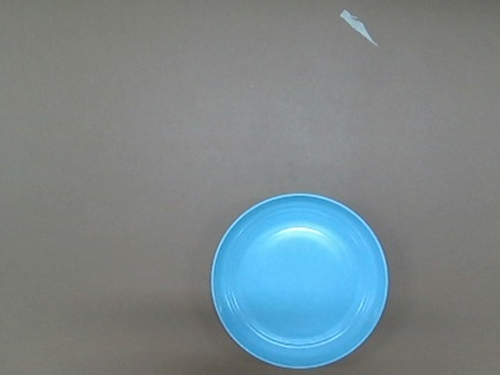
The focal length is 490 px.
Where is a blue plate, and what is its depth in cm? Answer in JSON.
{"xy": [298, 266], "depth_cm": 56.5}
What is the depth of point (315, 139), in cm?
56.0
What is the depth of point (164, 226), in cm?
57.1
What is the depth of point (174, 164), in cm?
56.6
